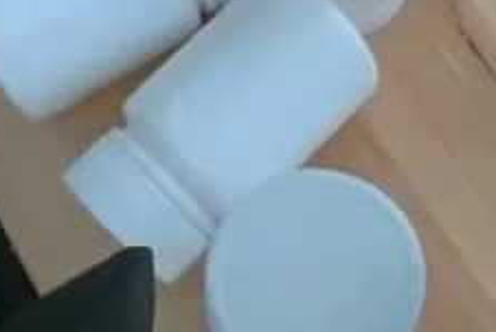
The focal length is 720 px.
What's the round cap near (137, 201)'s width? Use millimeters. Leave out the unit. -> 17
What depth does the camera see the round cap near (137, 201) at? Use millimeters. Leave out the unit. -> 153
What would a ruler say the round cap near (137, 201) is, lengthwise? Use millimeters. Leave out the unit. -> 33
